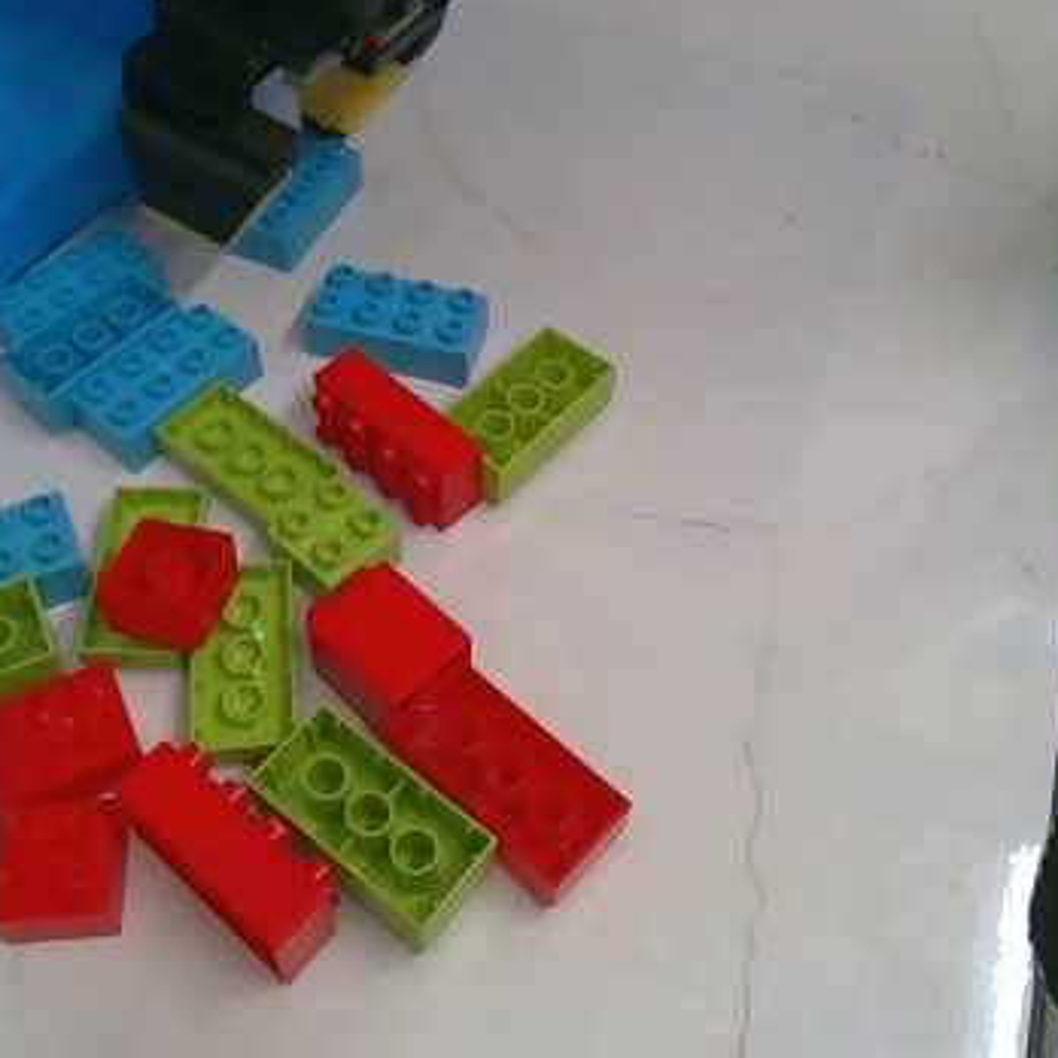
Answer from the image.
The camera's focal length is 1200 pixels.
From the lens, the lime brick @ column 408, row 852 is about 12.8 in away.
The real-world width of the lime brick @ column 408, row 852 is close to 1.3 in.
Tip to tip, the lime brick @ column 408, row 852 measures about 2.6 in.
